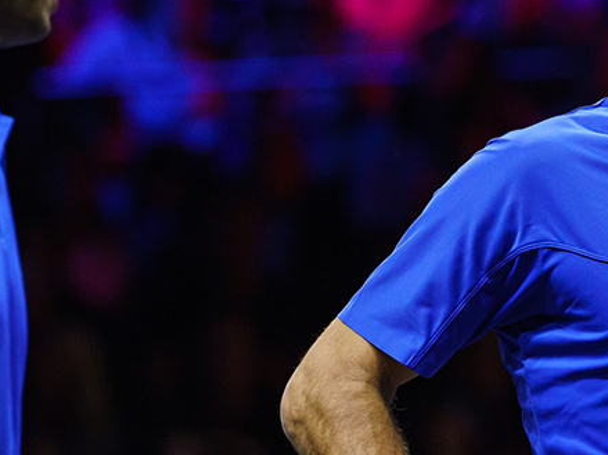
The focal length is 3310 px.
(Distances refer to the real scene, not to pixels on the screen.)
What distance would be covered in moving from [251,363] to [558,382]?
35.6ft

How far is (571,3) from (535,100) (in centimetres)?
77

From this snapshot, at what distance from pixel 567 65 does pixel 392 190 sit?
111cm

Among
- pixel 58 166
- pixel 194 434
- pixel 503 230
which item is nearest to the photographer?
pixel 503 230

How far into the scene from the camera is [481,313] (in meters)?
4.95

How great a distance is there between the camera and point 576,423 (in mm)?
4856

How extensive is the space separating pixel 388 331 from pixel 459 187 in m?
0.24

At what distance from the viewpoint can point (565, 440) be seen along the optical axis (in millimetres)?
4880

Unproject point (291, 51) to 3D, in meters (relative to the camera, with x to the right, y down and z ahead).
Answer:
(-0.07, -0.92, 17.28)

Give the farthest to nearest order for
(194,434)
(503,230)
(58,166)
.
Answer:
(58,166) > (194,434) > (503,230)

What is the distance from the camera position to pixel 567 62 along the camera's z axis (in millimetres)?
16967

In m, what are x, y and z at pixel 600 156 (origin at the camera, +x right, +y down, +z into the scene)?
(0.45, -0.11, 4.99)

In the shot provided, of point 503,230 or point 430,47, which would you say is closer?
point 503,230

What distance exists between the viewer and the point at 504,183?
4906mm

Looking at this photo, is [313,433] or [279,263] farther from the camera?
[279,263]

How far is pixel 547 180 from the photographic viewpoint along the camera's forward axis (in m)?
4.91

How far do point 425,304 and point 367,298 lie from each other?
0.41 feet

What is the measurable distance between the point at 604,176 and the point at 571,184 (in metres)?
0.06

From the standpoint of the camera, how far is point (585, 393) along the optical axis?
4831 mm

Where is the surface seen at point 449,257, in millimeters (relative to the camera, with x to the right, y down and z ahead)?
(215, 45, 4893)

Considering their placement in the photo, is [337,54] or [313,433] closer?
[313,433]

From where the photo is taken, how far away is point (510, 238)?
192 inches

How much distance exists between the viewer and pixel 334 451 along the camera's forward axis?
489cm
